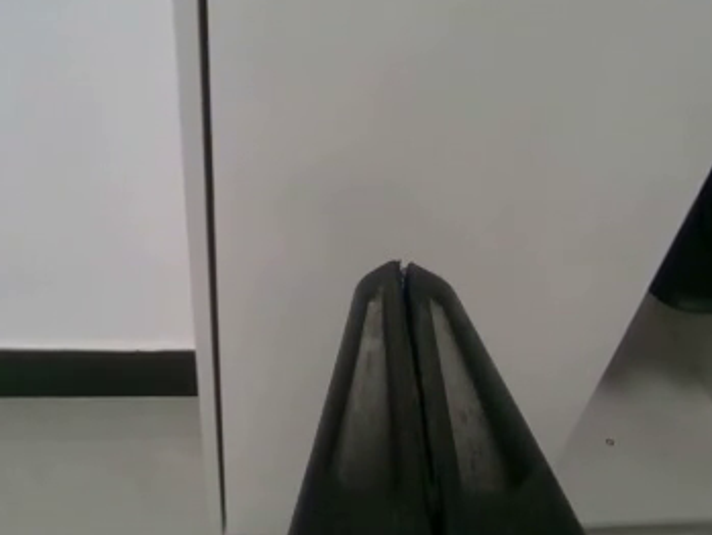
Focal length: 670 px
If I'm looking through this camera, how far away is point column 537, row 115? 10.7 inches
If I'm looking through this camera, how far away is point column 262, row 139? 10.2 inches
If I'm looking through this camera, how far away is point column 166, row 254? 24.4 inches
